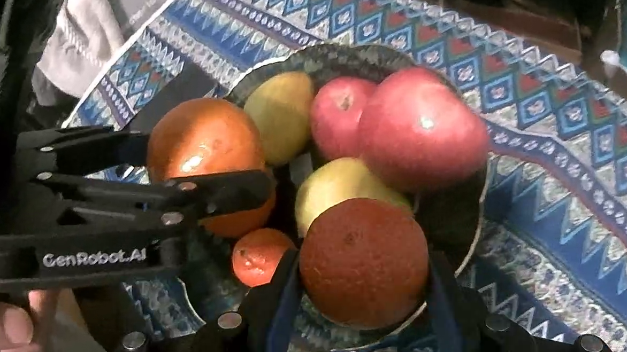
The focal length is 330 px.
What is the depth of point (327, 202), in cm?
19.4
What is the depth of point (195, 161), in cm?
13.3
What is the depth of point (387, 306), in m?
0.094
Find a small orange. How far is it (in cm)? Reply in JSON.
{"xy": [256, 257], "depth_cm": 20.7}
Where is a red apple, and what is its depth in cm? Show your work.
Position in the image: (422, 139)
Edge pixels: (374, 92), (461, 181)
Apparent size = √((461 - 374)² + (181 - 92)²) = 124 px
Actual size ≈ 6.7 cm
Depth = focal length · actual size / apparent size = 330 · 6.7 / 124 = 17.8 cm
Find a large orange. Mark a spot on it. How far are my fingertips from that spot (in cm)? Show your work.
Where the fingertips would meet: pixel (365, 268), depth ≈ 12.9 cm
Large orange: pixel (363, 255), depth ≈ 9.6 cm
Forward = object depth - fingertip depth = 9.6 - 12.9 = -3.3 cm
Right of the fingertips ≈ -0.1 cm
Down from the fingertips ≈ -1.4 cm
Distance = √(forward² + right² + down²) = √((-3.3)² + (-0.1)² + (-1.4)²) = 3.6 cm
